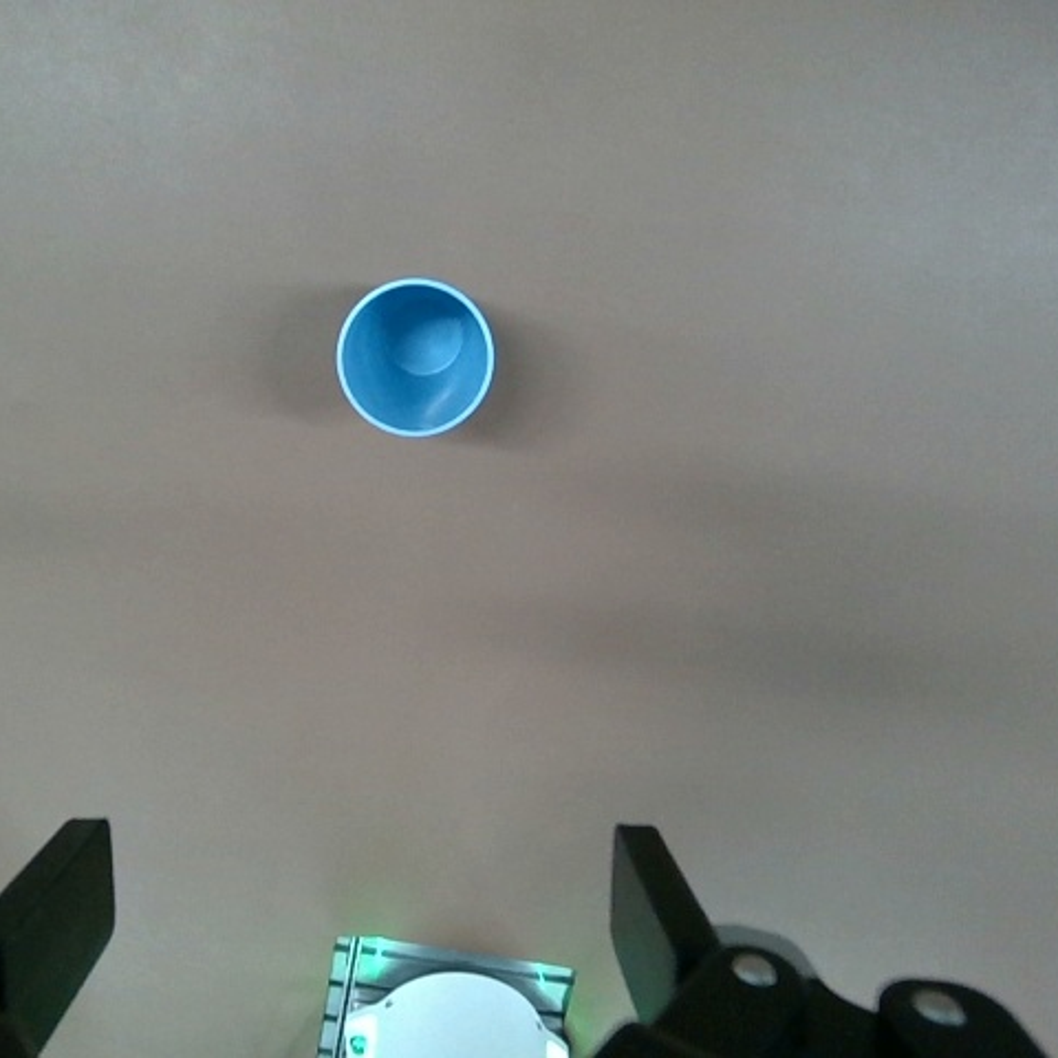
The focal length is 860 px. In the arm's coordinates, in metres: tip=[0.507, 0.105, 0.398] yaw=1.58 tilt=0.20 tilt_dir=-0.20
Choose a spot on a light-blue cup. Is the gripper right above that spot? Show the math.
Light-blue cup: at (413, 342)
Where the gripper would land: (429, 433)
Offset right in the image ≈ -0.009 m
Offset up in the image ≈ 0.057 m
Image right, in the arm's axes = (cos(yaw), sin(yaw)) = (cos(1.58), sin(1.58)) = (-0.009, 1.000)
Image up, in the arm's axes = (-sin(yaw), cos(yaw)) = (-1.000, -0.009)
Move = offset right × image right + offset up × image up = -0.009 × (-0.009, 1.000) + 0.057 × (-1.000, -0.009) = (-0.057, -0.010) m
New position = tip + move = (0.507, 0.105) + (-0.057, -0.010) = (0.450, 0.095) m
Length of the move = √((-0.057)² + (-0.010)²) = 0.058 m
Lined up (within 0.02 m)? 0.058 ≥ 0.02, so no
